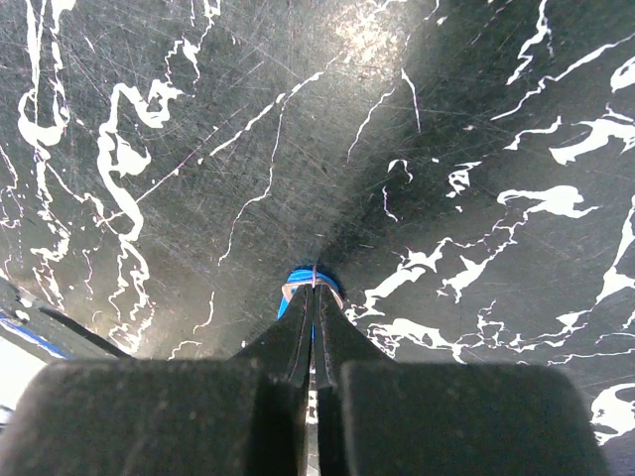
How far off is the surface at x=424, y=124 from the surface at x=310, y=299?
6.3 cm
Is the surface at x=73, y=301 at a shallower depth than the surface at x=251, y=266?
No
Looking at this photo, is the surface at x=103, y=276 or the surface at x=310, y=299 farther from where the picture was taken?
The surface at x=103, y=276
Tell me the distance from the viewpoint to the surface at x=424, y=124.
10.5 cm
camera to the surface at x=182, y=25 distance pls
11.1 cm
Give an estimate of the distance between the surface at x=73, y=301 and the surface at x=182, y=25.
23.4 cm
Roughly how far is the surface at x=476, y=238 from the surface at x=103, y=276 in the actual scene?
20.8 cm
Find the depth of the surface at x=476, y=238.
12.2 cm
